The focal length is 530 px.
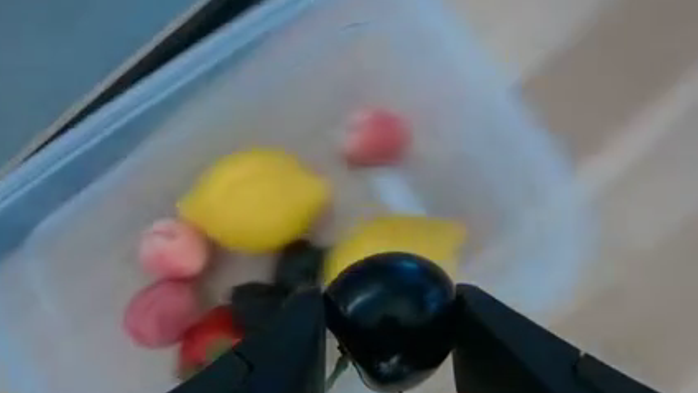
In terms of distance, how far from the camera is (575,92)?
0.831 ft

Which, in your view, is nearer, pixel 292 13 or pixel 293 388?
pixel 293 388

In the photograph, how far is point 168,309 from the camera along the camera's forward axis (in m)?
0.227

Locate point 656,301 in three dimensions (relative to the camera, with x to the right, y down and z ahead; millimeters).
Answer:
(134, 46, 231)

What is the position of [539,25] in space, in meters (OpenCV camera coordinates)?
(0.092, -0.083, 0.262)

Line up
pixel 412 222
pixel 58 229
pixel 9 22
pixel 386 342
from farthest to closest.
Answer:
pixel 9 22 > pixel 58 229 > pixel 412 222 > pixel 386 342

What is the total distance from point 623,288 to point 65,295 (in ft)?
0.851

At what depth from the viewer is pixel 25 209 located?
26.4cm

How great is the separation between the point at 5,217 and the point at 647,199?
0.308 meters

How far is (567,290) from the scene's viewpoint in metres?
0.235

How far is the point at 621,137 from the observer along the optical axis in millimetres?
247

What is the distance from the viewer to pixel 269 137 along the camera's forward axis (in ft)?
0.860

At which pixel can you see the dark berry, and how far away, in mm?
(389, 318), 90 mm

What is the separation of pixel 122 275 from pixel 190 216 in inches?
2.22

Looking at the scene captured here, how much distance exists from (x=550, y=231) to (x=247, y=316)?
13.9 centimetres

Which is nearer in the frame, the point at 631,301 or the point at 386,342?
the point at 386,342

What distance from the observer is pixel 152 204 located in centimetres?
26.0

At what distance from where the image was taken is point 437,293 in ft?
0.305
